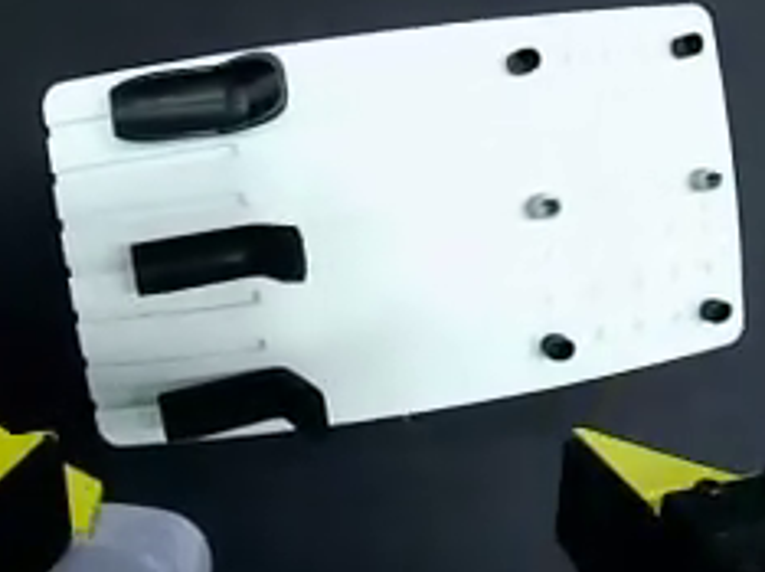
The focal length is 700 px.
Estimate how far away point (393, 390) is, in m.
0.277
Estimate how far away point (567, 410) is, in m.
0.284
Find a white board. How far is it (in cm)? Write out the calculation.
Pixel: (410, 158)
Edge pixels: (375, 38), (423, 411)
Size in pixels = sqrt((423 - 375)**2 + (411 - 38)**2) = 376 px
True size ~ 15.4 cm
Depth = focal length * true size / size in pixels = 700 * 15.4 / 376 = 28.7 cm
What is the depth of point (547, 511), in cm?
28.5
